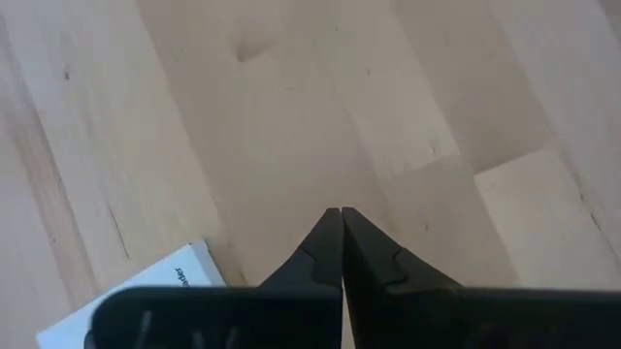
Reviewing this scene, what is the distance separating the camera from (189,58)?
19.3 cm

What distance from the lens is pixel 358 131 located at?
17.7 cm

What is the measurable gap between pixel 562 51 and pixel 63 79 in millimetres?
298

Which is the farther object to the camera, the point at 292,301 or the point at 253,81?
the point at 253,81

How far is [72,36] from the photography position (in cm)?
20.6

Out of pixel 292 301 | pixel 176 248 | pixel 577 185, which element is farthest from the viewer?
pixel 176 248

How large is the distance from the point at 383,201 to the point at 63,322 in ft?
0.667

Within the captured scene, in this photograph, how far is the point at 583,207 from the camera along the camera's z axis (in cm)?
15.9

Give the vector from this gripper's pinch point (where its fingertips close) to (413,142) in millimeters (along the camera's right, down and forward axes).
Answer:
(46, -35, 63)

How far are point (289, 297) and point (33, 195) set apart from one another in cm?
25.0

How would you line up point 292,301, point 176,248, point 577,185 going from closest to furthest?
point 292,301
point 577,185
point 176,248

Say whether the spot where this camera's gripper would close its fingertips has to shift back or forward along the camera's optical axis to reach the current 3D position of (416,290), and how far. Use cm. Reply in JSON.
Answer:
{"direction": "back", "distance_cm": 5.2}

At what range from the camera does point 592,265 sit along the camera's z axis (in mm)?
158

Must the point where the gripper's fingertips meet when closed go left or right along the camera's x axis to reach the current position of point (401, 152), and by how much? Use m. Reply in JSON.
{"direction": "right", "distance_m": 0.040}

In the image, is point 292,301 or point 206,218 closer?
point 292,301

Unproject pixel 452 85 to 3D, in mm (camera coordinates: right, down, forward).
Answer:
(78, -48, 170)

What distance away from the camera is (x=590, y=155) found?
0.524 feet

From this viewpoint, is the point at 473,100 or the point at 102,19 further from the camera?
the point at 102,19

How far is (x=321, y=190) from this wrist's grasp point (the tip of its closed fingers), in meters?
0.071

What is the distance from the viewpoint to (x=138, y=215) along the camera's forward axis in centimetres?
19.5

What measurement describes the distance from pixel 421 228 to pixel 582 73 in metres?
0.115

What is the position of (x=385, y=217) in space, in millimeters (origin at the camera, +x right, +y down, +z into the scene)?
(42, 24, 174)

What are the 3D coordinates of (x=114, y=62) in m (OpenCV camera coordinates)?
(-0.125, -0.071, 0.201)

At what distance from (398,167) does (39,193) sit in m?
0.231

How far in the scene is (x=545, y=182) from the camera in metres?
0.162

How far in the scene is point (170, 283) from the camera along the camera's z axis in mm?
175

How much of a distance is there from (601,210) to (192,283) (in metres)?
0.217
